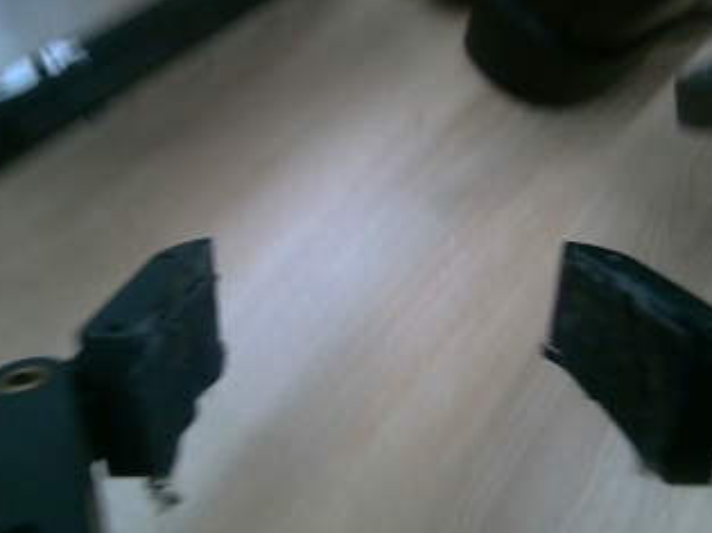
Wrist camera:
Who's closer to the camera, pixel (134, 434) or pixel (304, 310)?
pixel (134, 434)

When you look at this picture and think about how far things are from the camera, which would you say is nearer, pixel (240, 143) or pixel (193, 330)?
pixel (193, 330)

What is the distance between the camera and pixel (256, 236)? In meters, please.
0.200 m

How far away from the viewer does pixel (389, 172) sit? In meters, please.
0.227 m

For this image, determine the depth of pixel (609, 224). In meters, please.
0.237 m

